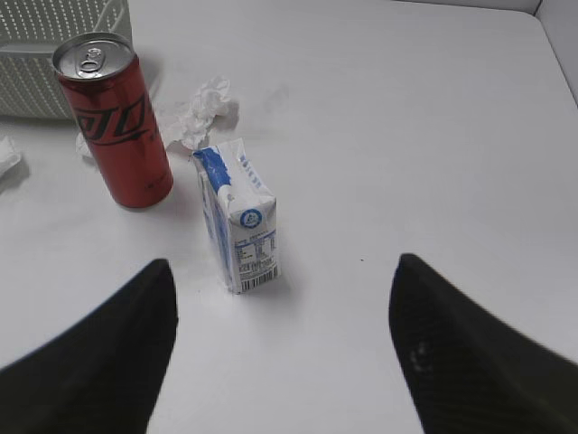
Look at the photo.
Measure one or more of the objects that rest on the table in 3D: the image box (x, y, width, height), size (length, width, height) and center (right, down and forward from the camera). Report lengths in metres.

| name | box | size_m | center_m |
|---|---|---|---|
| white blue milk carton | [193, 139, 87, 154] | [0.064, 0.040, 0.102] | [-0.039, 0.007, 0.327] |

